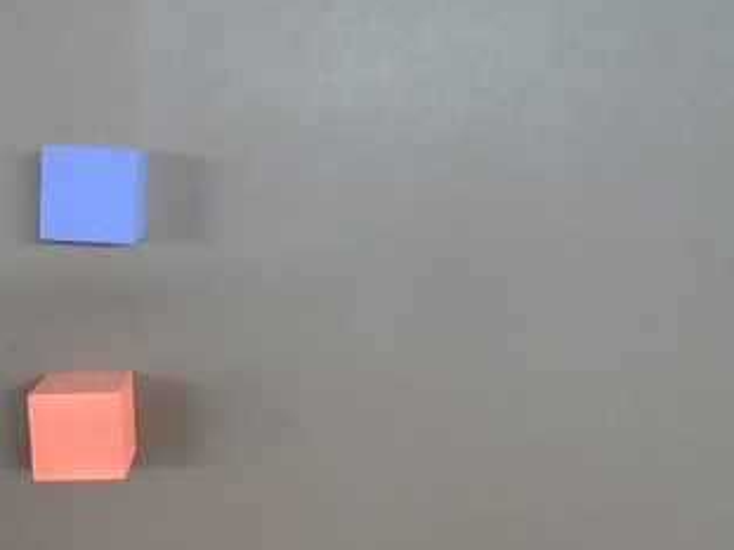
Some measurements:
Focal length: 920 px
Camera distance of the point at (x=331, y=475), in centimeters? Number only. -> 67.8
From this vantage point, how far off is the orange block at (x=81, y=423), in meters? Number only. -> 0.588
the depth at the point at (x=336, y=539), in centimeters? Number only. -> 68.6
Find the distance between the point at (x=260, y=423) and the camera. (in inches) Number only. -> 26.2
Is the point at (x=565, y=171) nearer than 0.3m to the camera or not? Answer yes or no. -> No
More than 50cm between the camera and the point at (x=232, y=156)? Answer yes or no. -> Yes
